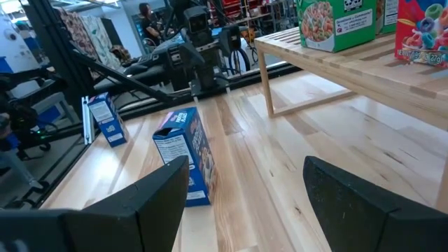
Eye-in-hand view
For a straight-on approach to the green cereal box at (337, 24), shift the end effector nine centimetres to the right and seven centimetres up.
In the wrist camera frame, the gripper points at the red box at (422, 24) by going up.
Laterally, the red box at (422, 24) lies away from the gripper tips by eleven centimetres to the right.
Ignoring sideways offset, the green cereal box at (337, 24) is ahead of the fingertips along the approach axis by thirteen centimetres.
Ignoring sideways offset, the red box at (422, 24) is ahead of the fingertips along the approach axis by six centimetres.
